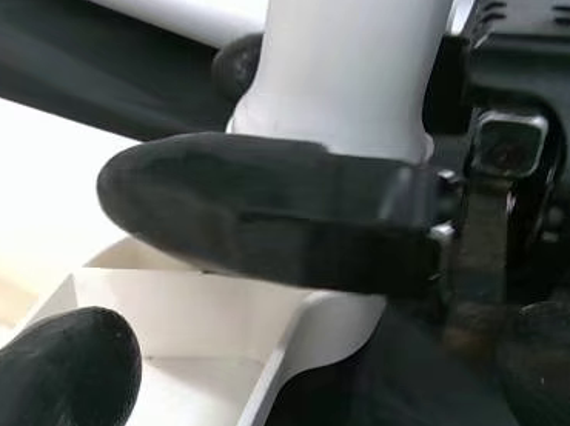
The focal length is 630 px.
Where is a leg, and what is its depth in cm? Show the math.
Position in the image: (353, 31)
Endpoints: (268, 8), (437, 46)
Size in pixels = sqrt((437 - 268)^2 + (46 - 8)^2) = 173 px
True size: about 3.6 cm
Distance = focal length * true size / size in pixels = 630 * 3.6 / 173 = 13.1 cm
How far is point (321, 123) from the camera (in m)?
0.14
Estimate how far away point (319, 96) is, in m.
0.13
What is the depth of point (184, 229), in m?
0.12
